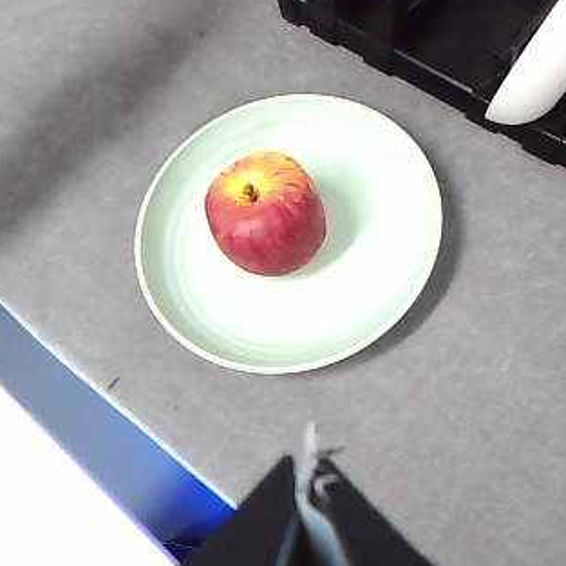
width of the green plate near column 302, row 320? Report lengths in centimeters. 19.9
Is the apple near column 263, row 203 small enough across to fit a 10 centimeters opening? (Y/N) Y
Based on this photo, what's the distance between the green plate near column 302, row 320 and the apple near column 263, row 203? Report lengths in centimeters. 8.3
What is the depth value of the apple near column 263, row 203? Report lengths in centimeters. 47.7
